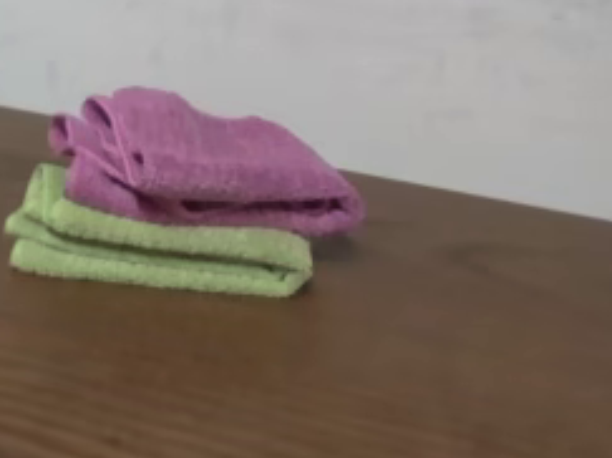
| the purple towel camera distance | 17 inches. |
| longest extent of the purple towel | 6 inches. |
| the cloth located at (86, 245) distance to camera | 17 inches. |
